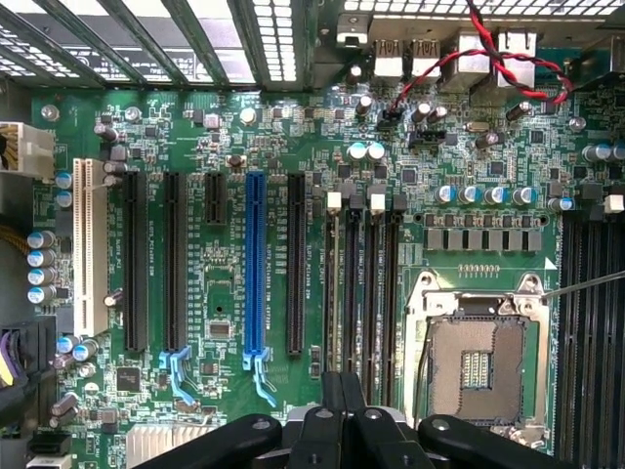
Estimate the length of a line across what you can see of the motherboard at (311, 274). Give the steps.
Physical size ≈ 27.0 cm
Edge pixels: (32, 280), (557, 270)
Size in pixels = √((557 - 32)² + (280 - 270)²) = 525 px
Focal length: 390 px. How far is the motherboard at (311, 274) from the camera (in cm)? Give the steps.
Distance = focal length × physical size / size in pixels = 390 × 27.0 / 525 = 20.1 cm
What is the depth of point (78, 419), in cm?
20.1
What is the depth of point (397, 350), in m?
0.201
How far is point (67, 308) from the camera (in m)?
0.195
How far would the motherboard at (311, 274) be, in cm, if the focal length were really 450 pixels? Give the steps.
Distance = focal length × physical size / size in pixels = 450 × 27.0 / 525 = 23.1 cm
